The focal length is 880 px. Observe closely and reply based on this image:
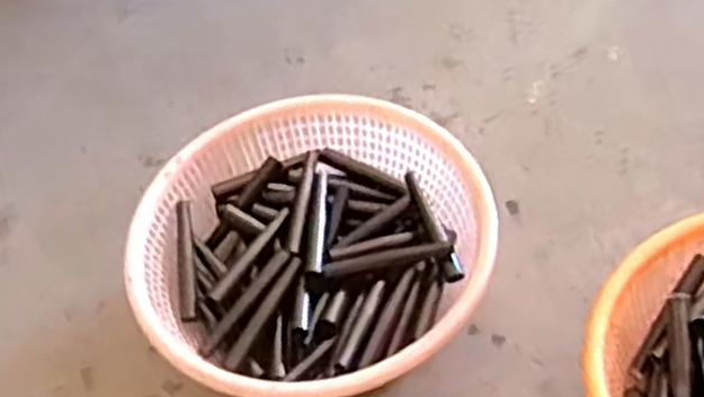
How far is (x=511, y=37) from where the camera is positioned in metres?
1.306

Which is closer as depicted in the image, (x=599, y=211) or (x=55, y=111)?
(x=599, y=211)

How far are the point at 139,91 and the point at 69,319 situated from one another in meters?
0.397

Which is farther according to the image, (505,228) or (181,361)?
(505,228)

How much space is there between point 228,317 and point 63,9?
2.444ft

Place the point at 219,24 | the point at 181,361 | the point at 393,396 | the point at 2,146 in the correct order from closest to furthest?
the point at 181,361 → the point at 393,396 → the point at 2,146 → the point at 219,24

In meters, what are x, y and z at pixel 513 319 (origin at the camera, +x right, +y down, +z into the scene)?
(0.186, 0.140, 1.014)

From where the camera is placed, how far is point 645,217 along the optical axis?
1.083 metres

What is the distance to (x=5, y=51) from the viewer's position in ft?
4.714

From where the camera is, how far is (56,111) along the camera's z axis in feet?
4.327

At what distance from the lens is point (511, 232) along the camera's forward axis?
43.30 inches

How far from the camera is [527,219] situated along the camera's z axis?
1117 millimetres

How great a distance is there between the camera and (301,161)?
1083 mm

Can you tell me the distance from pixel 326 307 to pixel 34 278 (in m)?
0.403

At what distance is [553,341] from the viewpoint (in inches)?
38.83

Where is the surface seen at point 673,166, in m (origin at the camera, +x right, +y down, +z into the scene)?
(0.414, -0.041, 1.134)

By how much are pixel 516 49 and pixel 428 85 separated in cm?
14.8

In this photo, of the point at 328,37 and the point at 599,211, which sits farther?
the point at 328,37

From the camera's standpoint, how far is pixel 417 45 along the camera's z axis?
51.28 inches

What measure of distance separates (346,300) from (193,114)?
0.443 meters

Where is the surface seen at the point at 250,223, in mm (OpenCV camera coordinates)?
(-122, 31, 1056)

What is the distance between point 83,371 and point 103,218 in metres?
0.228

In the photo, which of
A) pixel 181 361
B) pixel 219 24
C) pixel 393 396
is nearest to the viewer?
pixel 181 361
